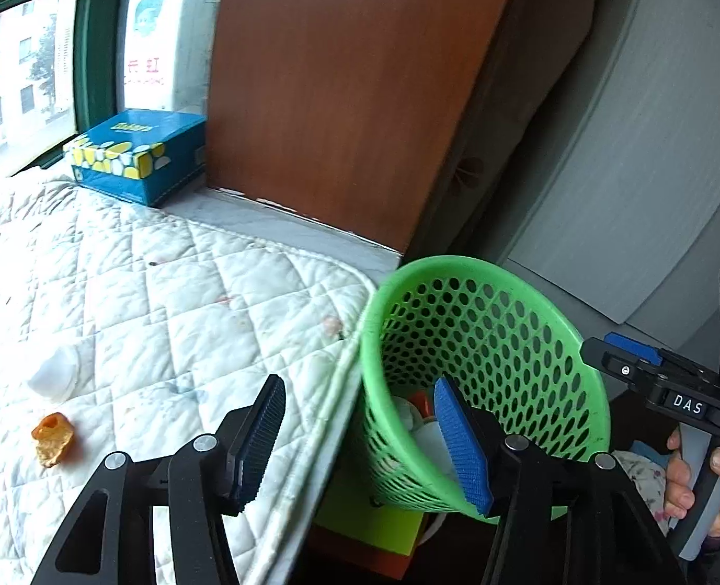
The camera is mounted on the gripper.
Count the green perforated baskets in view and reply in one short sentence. There is one green perforated basket.
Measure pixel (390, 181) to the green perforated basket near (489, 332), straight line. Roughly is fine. 0.22 meters or so.
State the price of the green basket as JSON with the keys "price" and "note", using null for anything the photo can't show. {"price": null, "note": "The photo does not show what the basket cost, so I can't tell."}
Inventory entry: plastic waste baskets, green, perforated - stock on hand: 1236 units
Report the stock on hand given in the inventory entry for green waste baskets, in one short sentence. The stock on hand is 1236 units.
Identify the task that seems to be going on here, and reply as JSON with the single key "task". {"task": "It looks like picking up bits of litter from the white quilted surface with a gripper and putting them in the green basket."}
